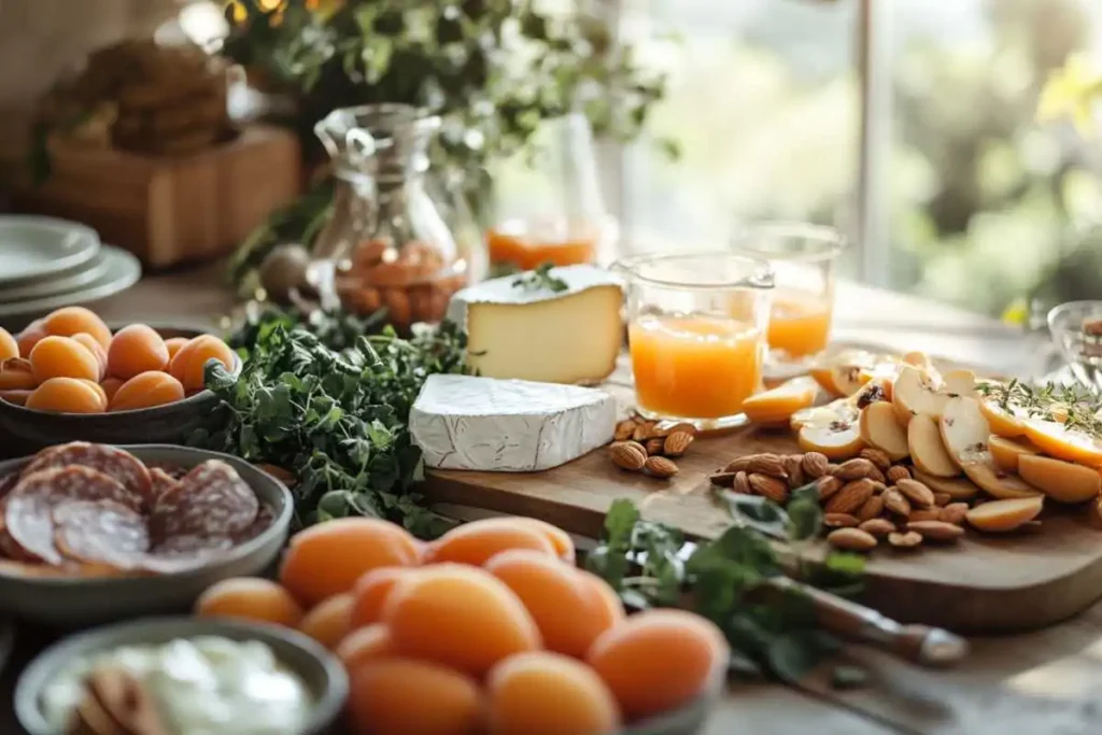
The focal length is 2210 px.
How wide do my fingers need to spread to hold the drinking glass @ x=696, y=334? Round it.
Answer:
8 cm
